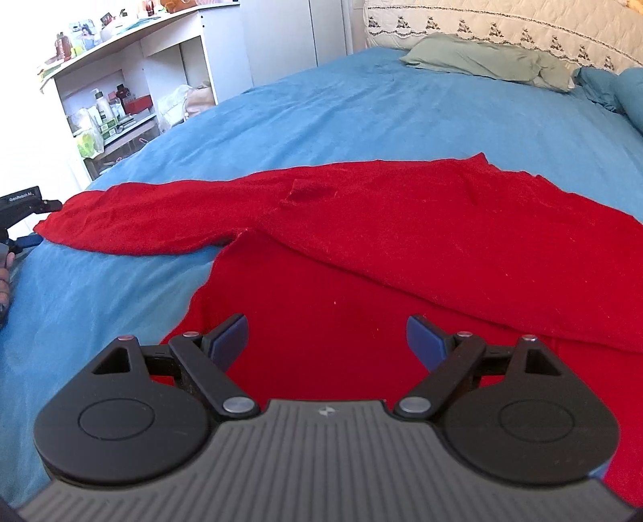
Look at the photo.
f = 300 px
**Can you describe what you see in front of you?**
A red long-sleeved garment is spread out on a bed with a blue cover, with pillows at the far end. A white shelf unit holding bottles and other small items stands in the background on the left. Part of another dark device, with some fingers beside it, shows at the left edge.

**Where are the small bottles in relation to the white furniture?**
The small bottles are on the shelves of the white unit.

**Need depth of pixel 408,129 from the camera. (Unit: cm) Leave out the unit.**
46.2

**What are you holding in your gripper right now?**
Nothing; it looks empty

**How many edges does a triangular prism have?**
Nine edges

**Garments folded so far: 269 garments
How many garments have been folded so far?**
269 garments

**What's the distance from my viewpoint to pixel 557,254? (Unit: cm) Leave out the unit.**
21.8

